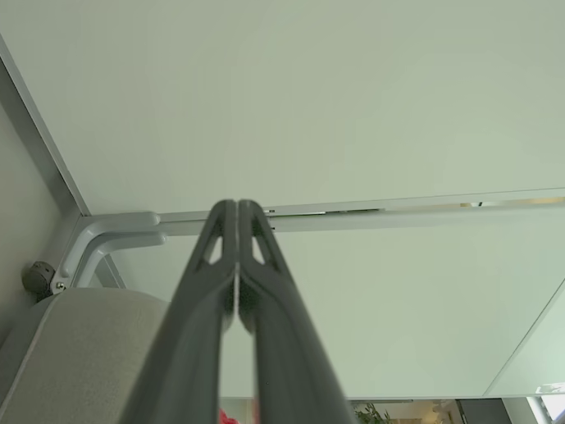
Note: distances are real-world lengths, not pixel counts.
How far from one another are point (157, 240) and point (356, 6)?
0.643 metres

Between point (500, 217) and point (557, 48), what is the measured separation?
38.9 cm

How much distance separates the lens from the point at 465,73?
69.0 cm

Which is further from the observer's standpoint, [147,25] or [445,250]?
[445,250]

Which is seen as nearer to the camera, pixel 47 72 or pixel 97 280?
pixel 47 72

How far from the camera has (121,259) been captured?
0.990 meters

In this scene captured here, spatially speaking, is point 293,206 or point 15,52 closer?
point 15,52

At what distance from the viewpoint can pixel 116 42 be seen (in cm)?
60.5

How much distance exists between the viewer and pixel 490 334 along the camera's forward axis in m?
1.292

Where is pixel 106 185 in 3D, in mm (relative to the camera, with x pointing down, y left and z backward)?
(-56, 374, -818)

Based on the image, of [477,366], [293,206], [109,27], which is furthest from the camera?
[477,366]

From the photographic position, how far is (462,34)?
64.3cm

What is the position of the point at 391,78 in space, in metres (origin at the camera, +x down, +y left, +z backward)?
(-0.224, -0.181, -0.691)

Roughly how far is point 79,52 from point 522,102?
2.484ft

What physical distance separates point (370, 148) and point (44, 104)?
613 millimetres

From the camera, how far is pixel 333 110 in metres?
0.728

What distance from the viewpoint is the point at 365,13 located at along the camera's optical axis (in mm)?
610

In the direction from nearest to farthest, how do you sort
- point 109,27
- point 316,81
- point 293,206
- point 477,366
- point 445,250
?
point 109,27, point 316,81, point 293,206, point 445,250, point 477,366

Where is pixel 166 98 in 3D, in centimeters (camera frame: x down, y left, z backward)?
(-20.2, 20.2, -68.3)

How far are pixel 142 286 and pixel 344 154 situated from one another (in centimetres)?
65.2

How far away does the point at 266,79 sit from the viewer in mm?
674

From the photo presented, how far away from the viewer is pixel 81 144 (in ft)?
2.426

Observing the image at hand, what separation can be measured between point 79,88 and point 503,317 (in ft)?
4.064
